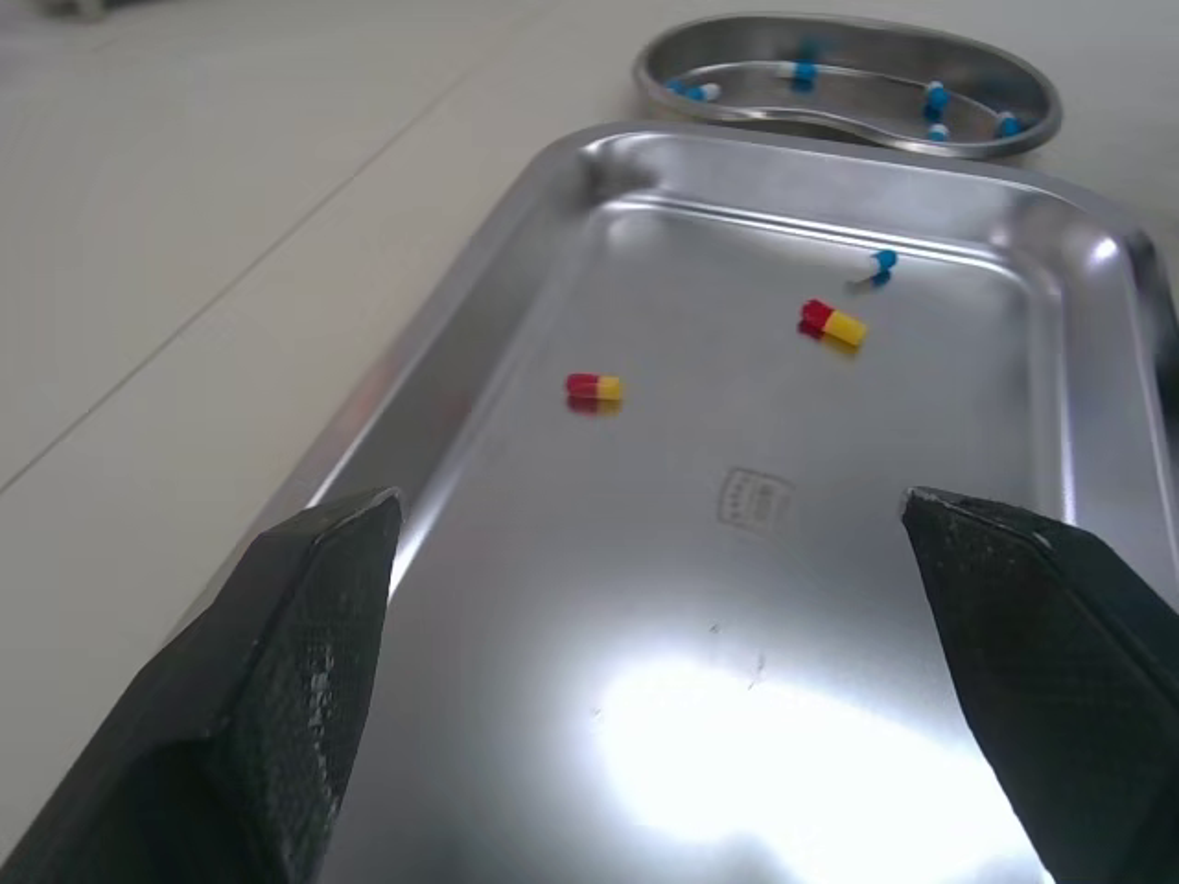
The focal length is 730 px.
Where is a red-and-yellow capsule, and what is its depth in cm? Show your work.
Location: (579, 385)
Edge pixels: (566, 387), (621, 387)
Span in pixels = 621 - 566 = 55 px
True span ≈ 1.7 cm
Distance from the camera = focal length · true span / span in pixels = 730 · 1.7 / 55 = 22.6 cm
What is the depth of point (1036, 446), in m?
0.21
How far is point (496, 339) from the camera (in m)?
0.24
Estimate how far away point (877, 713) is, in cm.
16.0
